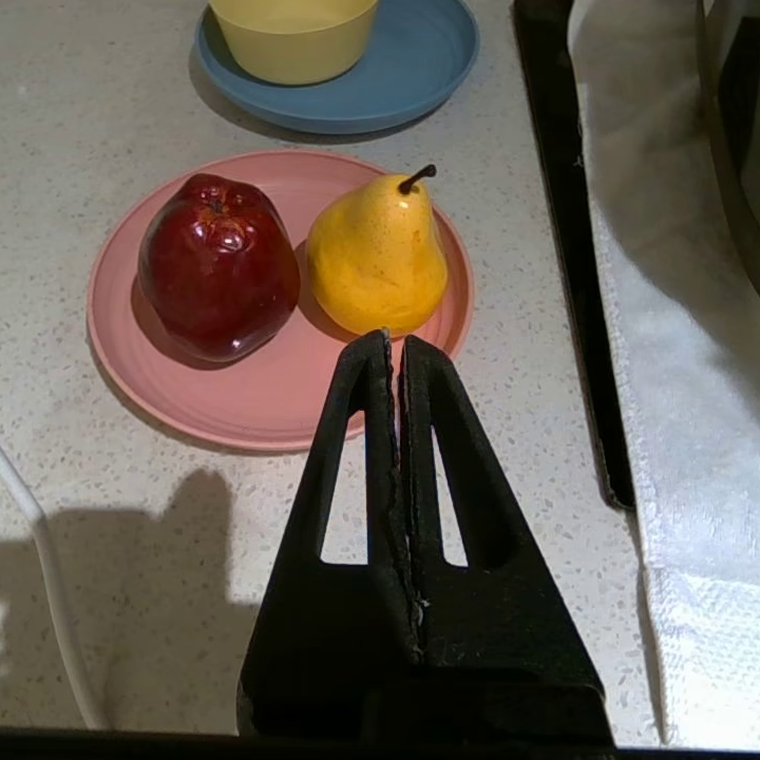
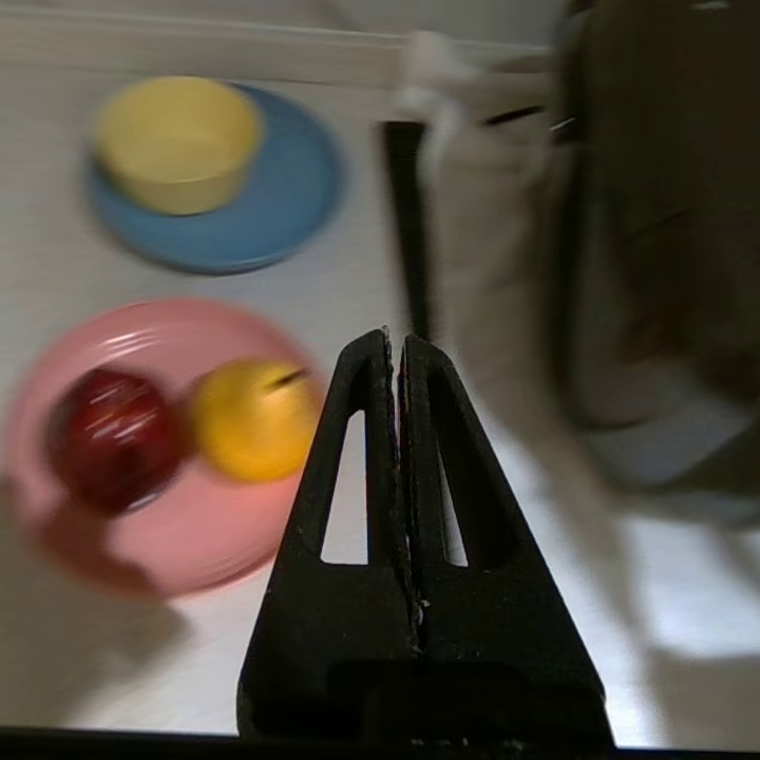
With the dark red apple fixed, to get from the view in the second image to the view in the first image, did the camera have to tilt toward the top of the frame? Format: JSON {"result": "no"}
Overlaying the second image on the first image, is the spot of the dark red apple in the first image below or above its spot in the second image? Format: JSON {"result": "above"}
